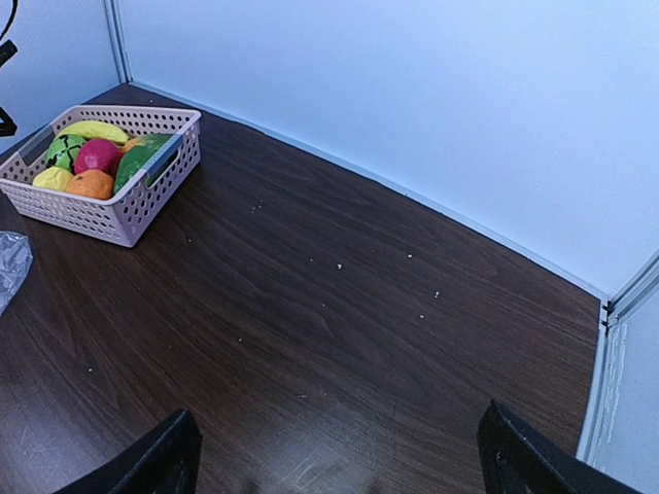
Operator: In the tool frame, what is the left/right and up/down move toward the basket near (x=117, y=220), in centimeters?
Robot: left 24.3, down 2.3
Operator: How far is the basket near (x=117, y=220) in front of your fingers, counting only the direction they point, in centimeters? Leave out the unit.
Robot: 25.6
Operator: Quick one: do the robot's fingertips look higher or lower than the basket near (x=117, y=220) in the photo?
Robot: lower
